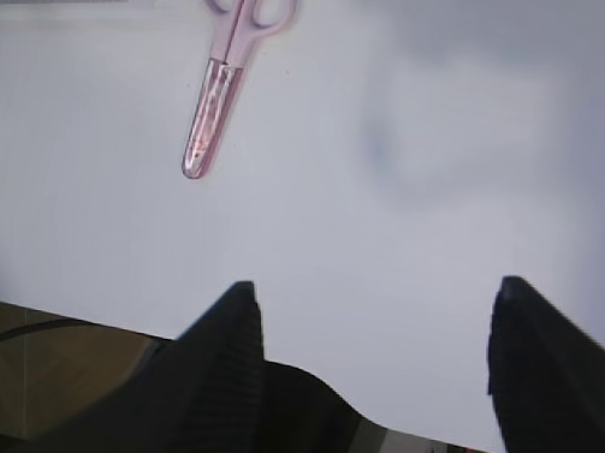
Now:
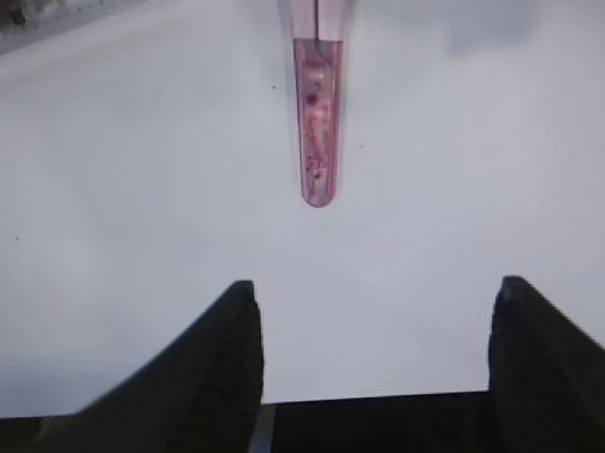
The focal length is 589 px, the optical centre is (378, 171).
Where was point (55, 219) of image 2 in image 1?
[2, 132]
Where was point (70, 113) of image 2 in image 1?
[43, 59]
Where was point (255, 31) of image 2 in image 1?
[188, 45]
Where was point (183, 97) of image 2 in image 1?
[125, 73]
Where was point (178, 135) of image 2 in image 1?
[112, 98]
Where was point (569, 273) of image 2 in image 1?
[348, 281]
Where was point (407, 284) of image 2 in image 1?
[236, 257]
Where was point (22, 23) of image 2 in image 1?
out of view
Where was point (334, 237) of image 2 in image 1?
[196, 206]
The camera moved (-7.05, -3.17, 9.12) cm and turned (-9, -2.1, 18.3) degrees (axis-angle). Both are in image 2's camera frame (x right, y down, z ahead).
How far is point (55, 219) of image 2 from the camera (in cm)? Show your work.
Same point in image 1: (2, 132)
Lens distortion: small
Corrected for the turn = (2, 132) rotated by (9, 2.1, -18.3) degrees = (21, 157)
Parallax in y = 157 - 219 = -62 px
Pixels from centre = 157 - 171 = -14 px
Depth = (focal length × move down - pixels from centre × move ahead) / parallax = (589 × (-3.17) - (-14) × 9.12) / (-62) = (-1867.13 - (-127.68)) / (-62) = -1739.45 / (-62) = 28.1 cm
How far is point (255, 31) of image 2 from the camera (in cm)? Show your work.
Same point in image 1: (188, 45)
Lens distortion: small
Corrected for the turn = (188, 45) rotated by (9, 2.1, -18.3) degrees = (159, 14)
Parallax in x = 159 - 255 = -96 px
Pixels from centre = 159 - 378 = -219 px
Depth = (focal length × move right - pixels from centre × move ahead) / parallax = (589 × (-7.05) - (-219) × 9.12) / (-96) = (-4152.45 - (-1997.28)) / (-96) = -2155.17 / (-96) = 22.4 cm
